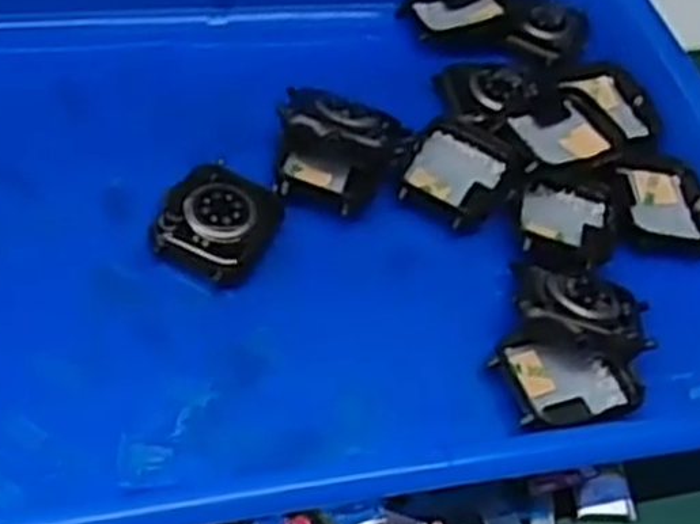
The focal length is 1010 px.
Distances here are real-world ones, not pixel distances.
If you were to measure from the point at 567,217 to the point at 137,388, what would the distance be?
0.563 feet

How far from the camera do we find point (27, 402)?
11.21 inches

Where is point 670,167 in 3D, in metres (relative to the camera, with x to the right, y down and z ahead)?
(0.123, -0.036, 0.413)

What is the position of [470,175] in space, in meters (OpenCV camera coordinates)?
(0.043, -0.031, 0.380)

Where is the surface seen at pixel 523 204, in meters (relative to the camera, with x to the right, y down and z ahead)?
(0.062, -0.021, 0.379)

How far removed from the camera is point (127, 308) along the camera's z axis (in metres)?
0.315

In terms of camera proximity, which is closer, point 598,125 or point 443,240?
point 443,240

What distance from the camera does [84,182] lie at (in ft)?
1.114

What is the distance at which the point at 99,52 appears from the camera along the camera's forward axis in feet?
1.268

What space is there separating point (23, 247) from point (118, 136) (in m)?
0.060

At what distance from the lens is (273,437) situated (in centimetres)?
30.2

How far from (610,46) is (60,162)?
0.785 ft

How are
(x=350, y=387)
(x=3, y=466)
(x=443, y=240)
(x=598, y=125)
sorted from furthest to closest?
(x=598, y=125)
(x=443, y=240)
(x=350, y=387)
(x=3, y=466)

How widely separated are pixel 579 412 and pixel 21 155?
0.204 metres

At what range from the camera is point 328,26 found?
1.419ft

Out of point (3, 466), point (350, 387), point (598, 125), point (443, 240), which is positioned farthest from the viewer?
point (598, 125)

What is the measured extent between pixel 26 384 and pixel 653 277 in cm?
22.0

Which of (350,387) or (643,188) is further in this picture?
(643,188)

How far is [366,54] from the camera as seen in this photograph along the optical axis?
1.368ft

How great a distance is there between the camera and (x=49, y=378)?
292 mm

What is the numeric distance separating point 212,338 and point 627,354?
13.6cm

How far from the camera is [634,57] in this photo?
440 millimetres

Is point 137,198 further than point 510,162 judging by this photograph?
No
